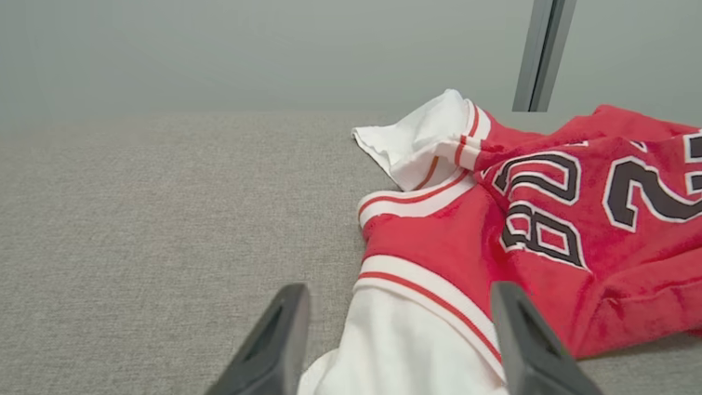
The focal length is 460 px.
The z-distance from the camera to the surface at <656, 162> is 0.235 meters.
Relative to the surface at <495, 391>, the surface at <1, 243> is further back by 0.130 meters.
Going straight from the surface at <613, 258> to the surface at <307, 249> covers 0.156 meters.
